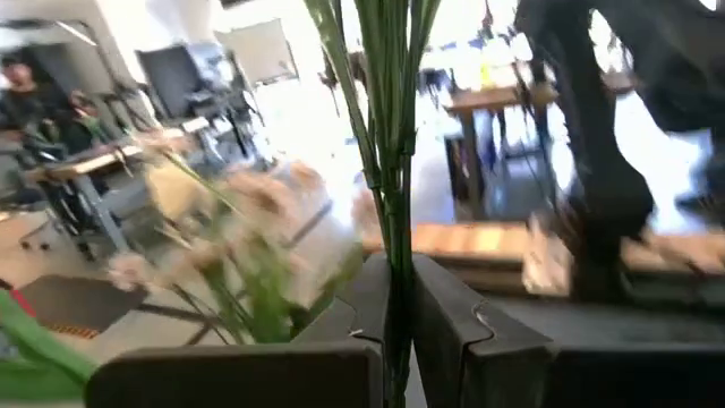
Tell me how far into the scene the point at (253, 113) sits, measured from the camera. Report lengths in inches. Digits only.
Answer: 185.3
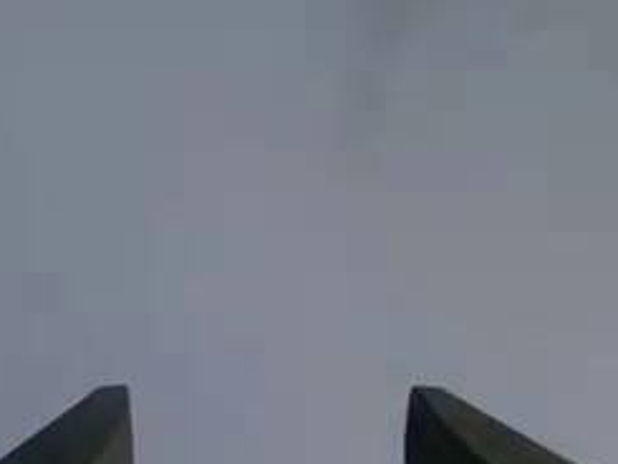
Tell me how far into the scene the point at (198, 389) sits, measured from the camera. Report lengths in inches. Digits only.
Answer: 8.2
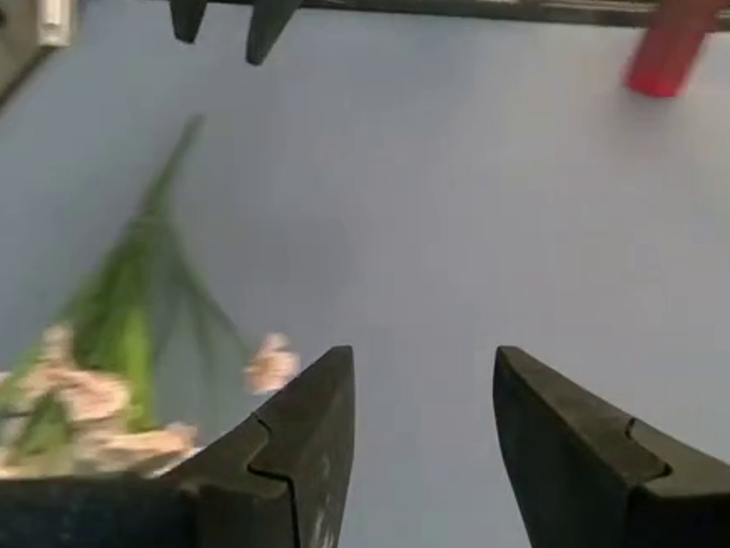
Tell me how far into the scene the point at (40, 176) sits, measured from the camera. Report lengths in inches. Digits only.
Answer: 15.1
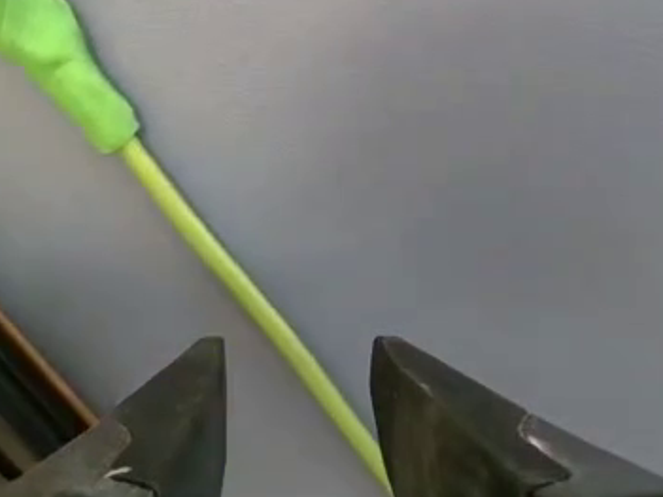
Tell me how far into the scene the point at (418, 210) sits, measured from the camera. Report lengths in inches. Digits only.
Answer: 4.8
